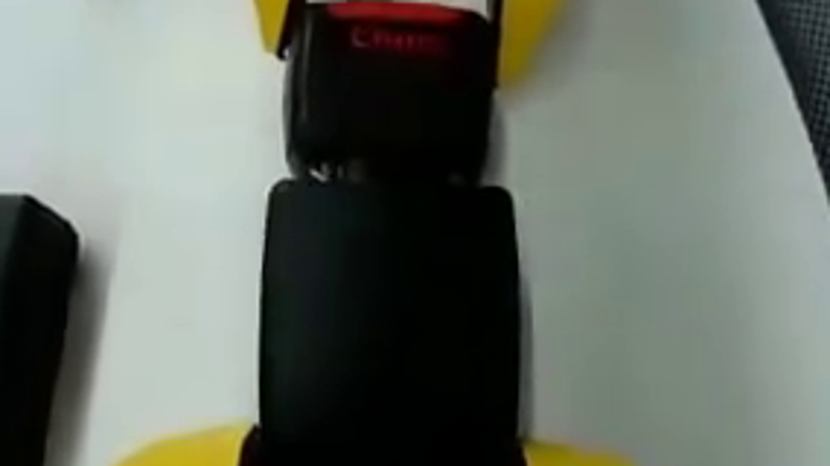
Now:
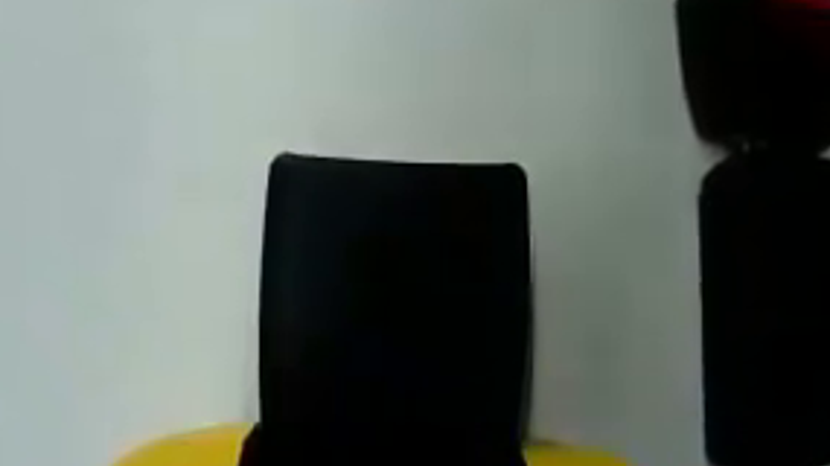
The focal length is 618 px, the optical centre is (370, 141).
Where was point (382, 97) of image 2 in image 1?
[45, 128]
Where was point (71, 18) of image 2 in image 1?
out of view
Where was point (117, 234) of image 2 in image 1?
out of view
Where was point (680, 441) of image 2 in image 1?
out of view
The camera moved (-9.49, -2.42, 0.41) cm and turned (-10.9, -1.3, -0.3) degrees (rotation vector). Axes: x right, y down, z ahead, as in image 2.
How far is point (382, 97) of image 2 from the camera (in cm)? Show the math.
Same point in image 1: (45, 128)
Lens distortion: too large to triangulate
Estimated depth ≈ 15.8 cm
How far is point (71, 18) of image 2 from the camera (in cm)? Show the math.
Same point in image 1: out of view, so can't triangulate
Estimated depth ≈ 16.3 cm
